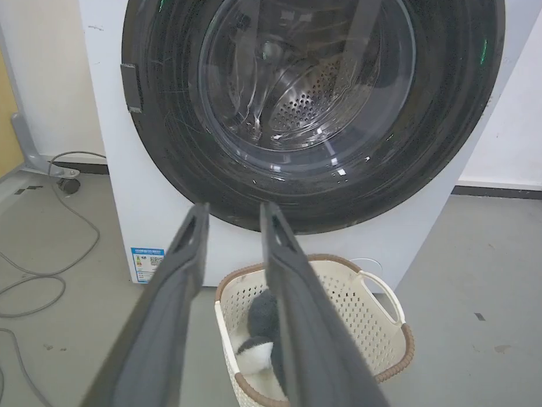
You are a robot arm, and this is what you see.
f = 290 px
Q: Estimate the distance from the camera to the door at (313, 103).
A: 48.3 cm.
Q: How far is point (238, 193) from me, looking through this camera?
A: 47.5 cm.
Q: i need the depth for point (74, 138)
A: 95.4 cm.
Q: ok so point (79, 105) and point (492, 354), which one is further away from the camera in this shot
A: Point (79, 105).
